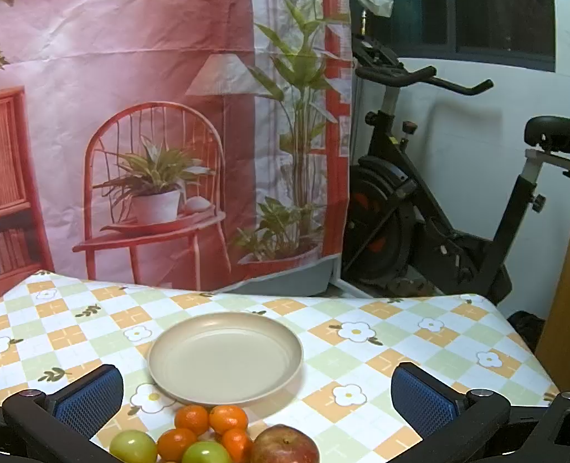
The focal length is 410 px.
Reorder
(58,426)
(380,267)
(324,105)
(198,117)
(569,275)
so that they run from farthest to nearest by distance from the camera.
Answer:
(380,267) > (324,105) > (198,117) > (569,275) > (58,426)

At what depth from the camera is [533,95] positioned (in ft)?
4.00

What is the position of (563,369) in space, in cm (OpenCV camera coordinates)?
(63.9, 29.0, 74.6)

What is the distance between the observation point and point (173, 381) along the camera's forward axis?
476 millimetres

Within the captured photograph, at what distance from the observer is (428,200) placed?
136.2 cm

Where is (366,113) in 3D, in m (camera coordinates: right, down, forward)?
(0.314, -0.456, 1.532)

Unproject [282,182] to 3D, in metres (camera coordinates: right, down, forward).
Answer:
(-0.007, -0.160, 1.357)

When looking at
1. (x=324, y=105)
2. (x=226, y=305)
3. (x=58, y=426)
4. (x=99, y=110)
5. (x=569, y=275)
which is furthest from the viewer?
(x=324, y=105)

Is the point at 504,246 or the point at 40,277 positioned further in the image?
the point at 504,246

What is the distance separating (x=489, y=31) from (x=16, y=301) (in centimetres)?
179.9

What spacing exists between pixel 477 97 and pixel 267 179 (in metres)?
0.87

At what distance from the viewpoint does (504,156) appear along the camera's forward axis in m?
1.36

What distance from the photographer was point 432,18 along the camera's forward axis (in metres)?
1.65

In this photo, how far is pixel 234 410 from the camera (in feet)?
1.32

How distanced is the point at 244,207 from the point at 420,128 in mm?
879

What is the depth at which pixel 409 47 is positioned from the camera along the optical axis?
1.79 m

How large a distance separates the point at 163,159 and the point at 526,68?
1257mm

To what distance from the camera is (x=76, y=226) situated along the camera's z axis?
0.98 metres

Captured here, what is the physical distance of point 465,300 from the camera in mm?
692

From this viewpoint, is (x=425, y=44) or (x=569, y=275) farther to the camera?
(x=425, y=44)

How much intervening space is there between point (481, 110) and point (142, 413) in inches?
59.05

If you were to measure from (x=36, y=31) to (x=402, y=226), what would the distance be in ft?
4.28

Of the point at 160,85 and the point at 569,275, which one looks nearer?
the point at 569,275
